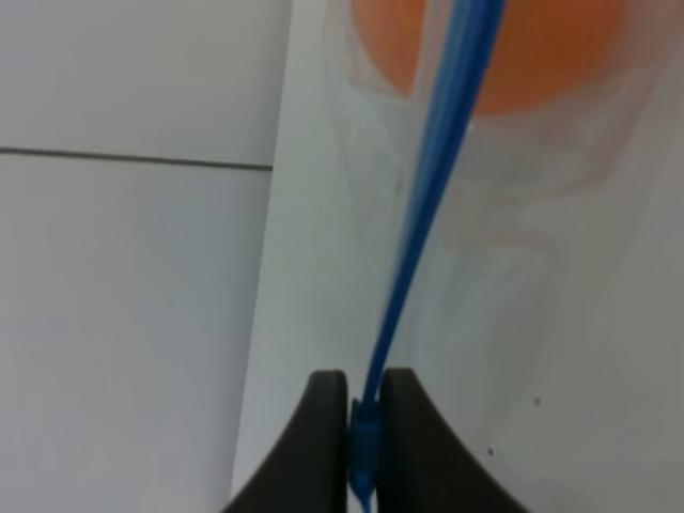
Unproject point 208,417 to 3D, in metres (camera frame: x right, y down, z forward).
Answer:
(-0.086, 0.097, 0.403)

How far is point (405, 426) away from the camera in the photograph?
3.85 inches

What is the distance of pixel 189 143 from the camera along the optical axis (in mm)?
332

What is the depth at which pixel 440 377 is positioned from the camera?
0.242 meters

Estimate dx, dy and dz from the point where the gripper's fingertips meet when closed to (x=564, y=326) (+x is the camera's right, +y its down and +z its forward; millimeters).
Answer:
(62, -10, 74)

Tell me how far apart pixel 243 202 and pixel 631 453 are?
238mm

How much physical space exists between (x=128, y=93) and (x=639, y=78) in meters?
0.232

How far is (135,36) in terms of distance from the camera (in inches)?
12.11

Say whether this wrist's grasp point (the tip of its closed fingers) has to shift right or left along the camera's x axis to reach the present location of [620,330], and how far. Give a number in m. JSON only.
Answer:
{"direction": "right", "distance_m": 0.073}

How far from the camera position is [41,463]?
0.370 meters

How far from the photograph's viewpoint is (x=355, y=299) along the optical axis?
302mm

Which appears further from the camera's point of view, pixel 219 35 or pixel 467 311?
pixel 219 35

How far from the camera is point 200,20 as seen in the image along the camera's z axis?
317mm

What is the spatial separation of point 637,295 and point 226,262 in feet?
0.784

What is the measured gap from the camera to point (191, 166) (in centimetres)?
33.7

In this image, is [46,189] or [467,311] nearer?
[467,311]

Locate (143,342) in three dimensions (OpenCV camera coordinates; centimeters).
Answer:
(-11.4, 4.6, 36.5)

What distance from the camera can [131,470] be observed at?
39.4 centimetres

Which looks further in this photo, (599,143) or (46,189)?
(46,189)

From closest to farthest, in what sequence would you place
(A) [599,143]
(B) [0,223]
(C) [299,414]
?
(C) [299,414]
(A) [599,143]
(B) [0,223]

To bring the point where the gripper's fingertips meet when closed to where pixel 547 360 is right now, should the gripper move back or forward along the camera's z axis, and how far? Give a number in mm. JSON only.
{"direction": "forward", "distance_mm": 79}

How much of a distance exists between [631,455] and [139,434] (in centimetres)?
29.3

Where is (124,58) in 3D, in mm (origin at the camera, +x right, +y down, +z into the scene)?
(-105, -95, 308)

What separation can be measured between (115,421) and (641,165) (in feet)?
1.036

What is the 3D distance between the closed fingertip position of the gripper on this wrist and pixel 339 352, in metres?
0.192

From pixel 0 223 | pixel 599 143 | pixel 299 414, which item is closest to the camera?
pixel 299 414

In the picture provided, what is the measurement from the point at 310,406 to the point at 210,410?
0.315m
